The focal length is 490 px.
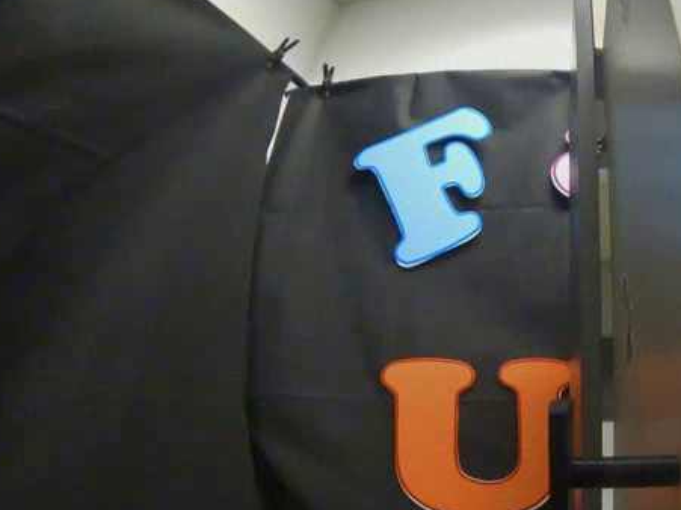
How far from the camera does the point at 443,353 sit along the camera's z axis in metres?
0.744

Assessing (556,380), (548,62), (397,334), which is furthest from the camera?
(548,62)

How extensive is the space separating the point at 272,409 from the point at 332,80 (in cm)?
78.8

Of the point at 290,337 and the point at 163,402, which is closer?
the point at 163,402

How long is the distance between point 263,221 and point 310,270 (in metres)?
0.156

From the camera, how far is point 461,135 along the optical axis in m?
0.871

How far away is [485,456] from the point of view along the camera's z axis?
2.185 ft

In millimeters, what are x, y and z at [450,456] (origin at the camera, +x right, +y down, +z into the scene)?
(158, 357, 685)

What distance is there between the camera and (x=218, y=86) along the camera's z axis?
2.745ft

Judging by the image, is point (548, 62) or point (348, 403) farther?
point (548, 62)

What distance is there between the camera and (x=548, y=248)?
2.422ft

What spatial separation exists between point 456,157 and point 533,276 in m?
0.292

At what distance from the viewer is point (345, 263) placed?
858 millimetres

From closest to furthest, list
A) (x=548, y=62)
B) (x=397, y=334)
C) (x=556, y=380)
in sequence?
(x=556, y=380)
(x=397, y=334)
(x=548, y=62)

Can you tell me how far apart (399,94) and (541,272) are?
0.518m

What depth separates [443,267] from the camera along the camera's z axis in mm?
794

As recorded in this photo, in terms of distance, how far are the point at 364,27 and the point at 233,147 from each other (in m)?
0.624

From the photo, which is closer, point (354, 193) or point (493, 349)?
point (493, 349)

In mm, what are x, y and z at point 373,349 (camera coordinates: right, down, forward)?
(53, 174, 787)

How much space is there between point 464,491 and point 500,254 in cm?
44.5

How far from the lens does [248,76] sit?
89.0 cm

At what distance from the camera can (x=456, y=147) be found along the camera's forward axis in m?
0.862

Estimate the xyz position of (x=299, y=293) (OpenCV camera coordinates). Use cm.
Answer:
(-7.3, 7.2, 86.0)
